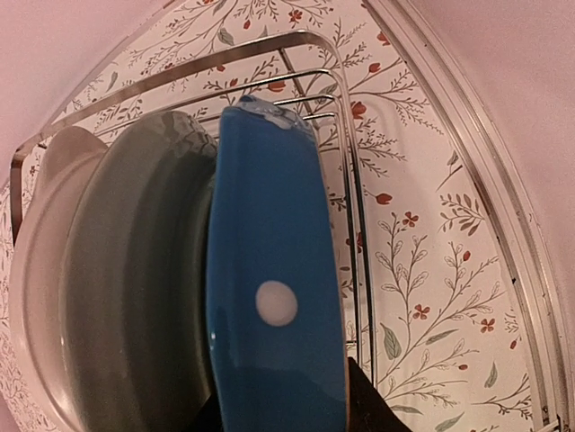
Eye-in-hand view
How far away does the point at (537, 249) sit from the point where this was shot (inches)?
About 9.1in.
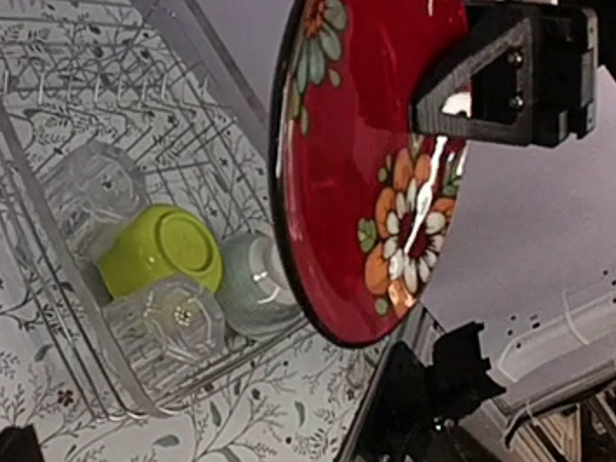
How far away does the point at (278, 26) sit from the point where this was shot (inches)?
About 29.2in.
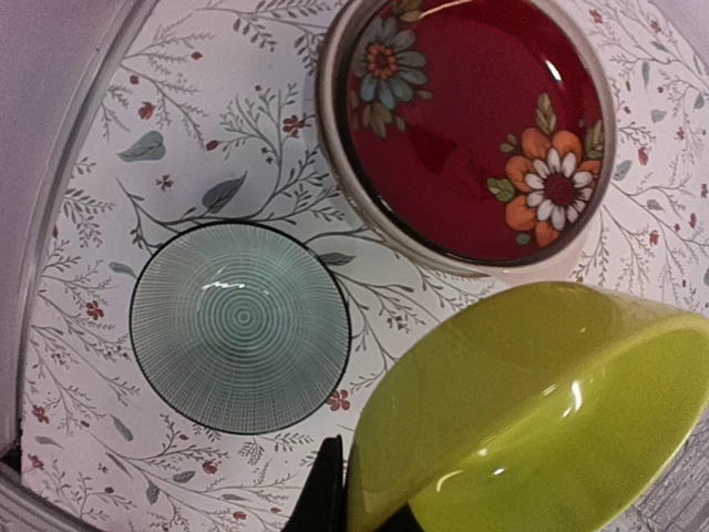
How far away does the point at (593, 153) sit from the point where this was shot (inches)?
About 7.4in.
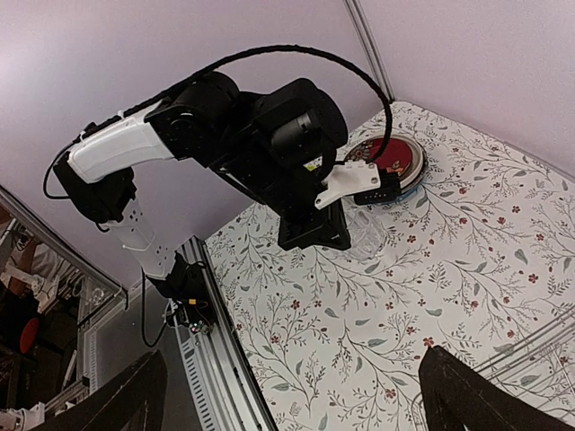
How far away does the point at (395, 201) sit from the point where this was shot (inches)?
About 23.8in.
